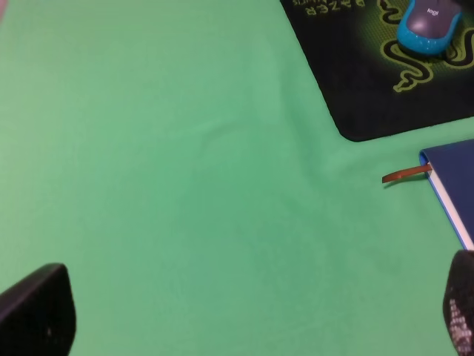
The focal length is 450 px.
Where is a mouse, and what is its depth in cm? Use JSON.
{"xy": [425, 31], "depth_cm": 46.7}
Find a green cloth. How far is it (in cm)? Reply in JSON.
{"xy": [178, 165], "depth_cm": 42.2}
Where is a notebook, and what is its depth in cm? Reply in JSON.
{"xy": [446, 163], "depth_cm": 40.4}
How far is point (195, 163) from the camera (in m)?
0.422
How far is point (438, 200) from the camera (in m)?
0.399
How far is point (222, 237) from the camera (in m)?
0.382
